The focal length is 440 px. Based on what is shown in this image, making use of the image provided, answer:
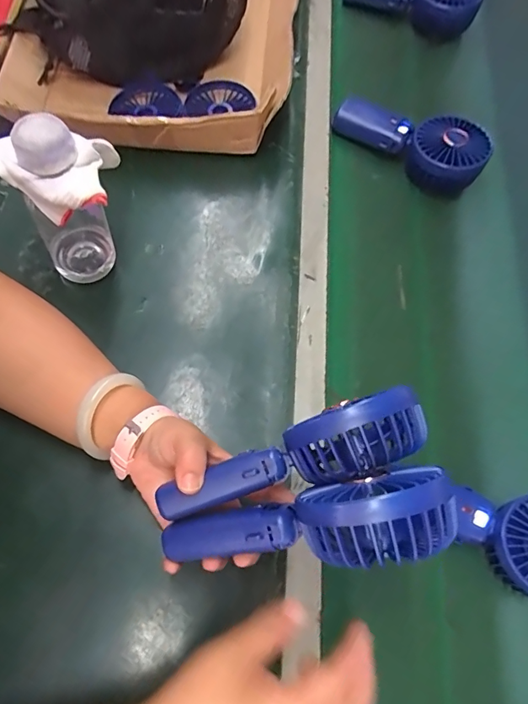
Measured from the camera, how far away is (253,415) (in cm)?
41.2

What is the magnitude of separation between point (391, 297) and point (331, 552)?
0.357 metres

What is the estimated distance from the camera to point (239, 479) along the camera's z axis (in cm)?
28.1

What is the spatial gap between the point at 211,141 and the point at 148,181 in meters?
0.083

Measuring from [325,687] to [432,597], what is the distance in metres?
0.196

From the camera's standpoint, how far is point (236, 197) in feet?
1.791

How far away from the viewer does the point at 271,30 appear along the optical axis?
628 millimetres

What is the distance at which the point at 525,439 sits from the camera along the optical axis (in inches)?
18.82

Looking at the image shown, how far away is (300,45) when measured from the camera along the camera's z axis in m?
0.648

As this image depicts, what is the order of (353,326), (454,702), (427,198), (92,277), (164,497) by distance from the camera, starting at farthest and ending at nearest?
(427,198) → (353,326) → (92,277) → (454,702) → (164,497)

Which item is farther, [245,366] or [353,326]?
[353,326]

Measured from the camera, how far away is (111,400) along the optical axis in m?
0.347

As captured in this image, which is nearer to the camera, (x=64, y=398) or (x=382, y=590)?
(x=64, y=398)

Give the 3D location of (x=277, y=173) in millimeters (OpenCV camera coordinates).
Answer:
(9, -199, 565)

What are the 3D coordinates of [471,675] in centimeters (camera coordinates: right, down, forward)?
(17.2, 27.2, 34.6)

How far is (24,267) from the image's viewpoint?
455mm

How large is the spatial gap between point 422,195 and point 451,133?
0.065 m

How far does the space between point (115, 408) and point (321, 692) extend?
0.810 feet

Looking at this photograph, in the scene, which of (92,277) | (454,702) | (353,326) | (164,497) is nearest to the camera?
(164,497)

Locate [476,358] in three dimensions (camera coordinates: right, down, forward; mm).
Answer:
(221, 15, 504)

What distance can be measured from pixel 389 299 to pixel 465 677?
1.238 ft

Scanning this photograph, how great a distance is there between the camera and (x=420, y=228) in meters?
0.574
